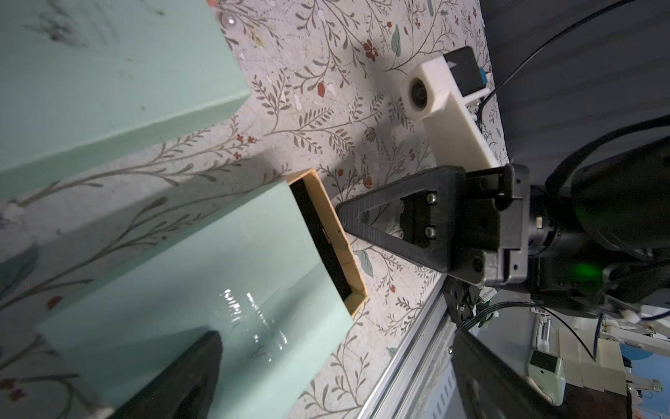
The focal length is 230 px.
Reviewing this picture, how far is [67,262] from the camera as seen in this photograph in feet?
0.306

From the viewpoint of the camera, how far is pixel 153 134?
0.312ft

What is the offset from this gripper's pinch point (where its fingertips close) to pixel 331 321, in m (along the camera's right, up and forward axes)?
(-0.002, -0.009, 0.037)

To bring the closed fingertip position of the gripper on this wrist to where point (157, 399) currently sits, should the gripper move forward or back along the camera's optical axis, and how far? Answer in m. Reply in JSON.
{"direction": "back", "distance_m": 0.032}

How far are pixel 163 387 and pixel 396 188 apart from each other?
0.431 feet

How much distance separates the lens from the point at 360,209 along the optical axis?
14.7 cm

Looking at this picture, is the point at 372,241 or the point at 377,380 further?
the point at 377,380

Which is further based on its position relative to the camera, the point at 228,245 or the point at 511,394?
the point at 228,245

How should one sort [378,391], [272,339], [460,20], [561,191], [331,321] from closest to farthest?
[272,339] → [331,321] → [561,191] → [378,391] → [460,20]

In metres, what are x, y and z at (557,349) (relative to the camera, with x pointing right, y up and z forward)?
(0.573, -0.336, 0.601)

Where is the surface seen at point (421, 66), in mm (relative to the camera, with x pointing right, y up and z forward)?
(55, 84, 147)

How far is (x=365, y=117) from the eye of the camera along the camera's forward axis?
21.2 centimetres

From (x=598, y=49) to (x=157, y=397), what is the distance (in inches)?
25.57

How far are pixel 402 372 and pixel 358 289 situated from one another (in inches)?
5.27

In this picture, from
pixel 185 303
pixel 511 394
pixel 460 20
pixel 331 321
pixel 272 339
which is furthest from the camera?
pixel 460 20

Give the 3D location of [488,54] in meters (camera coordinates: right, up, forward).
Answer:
(0.293, 0.276, 0.446)

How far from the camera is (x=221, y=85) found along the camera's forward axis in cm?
9.9

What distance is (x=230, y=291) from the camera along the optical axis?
3.92 inches

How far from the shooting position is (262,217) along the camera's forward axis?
0.361 ft

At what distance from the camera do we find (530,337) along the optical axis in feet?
1.852

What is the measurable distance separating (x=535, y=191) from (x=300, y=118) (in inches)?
6.92

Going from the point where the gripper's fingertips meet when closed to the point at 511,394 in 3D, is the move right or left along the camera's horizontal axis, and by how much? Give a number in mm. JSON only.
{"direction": "right", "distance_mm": 48}

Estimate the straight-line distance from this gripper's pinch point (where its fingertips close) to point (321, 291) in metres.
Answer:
0.035

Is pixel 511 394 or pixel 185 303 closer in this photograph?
pixel 511 394

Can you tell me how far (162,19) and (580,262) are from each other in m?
0.289

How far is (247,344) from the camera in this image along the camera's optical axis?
0.103 meters

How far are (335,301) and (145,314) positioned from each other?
8.6 centimetres
